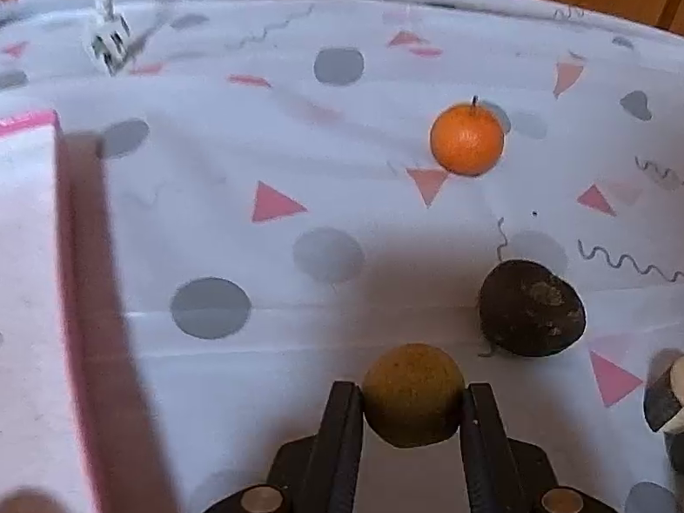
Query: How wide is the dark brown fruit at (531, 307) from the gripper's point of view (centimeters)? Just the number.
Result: 4.5
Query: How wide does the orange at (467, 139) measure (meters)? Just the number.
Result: 0.040
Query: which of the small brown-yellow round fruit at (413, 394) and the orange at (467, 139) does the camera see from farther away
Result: orange
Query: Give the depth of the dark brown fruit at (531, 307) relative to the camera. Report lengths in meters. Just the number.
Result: 0.204
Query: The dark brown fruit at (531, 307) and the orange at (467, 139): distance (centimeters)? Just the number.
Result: 10.6
